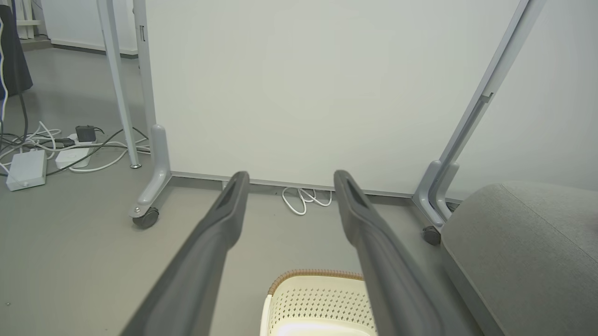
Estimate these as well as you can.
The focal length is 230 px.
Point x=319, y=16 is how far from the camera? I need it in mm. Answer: Roughly 575 mm.
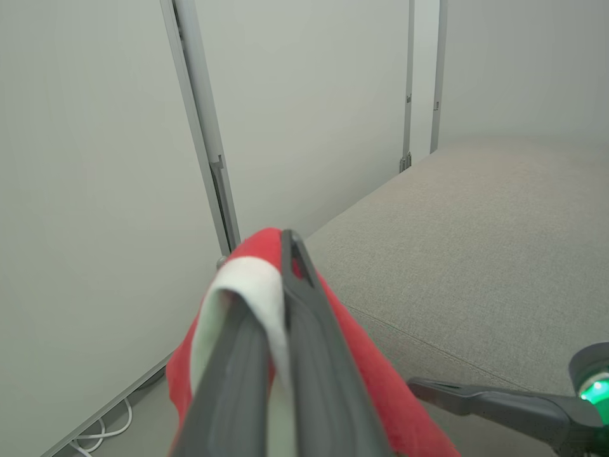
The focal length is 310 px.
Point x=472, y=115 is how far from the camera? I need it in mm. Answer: Roughly 1283 mm.
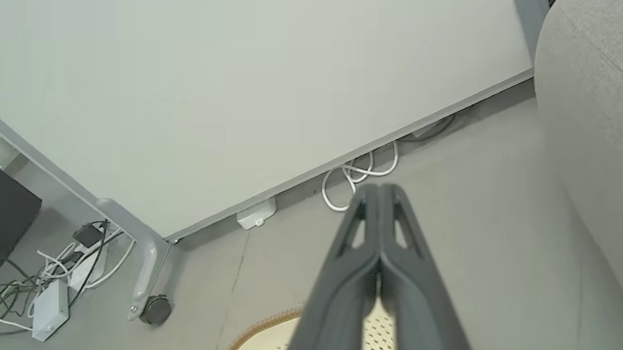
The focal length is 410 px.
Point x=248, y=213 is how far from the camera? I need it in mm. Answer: Roughly 1003 mm.
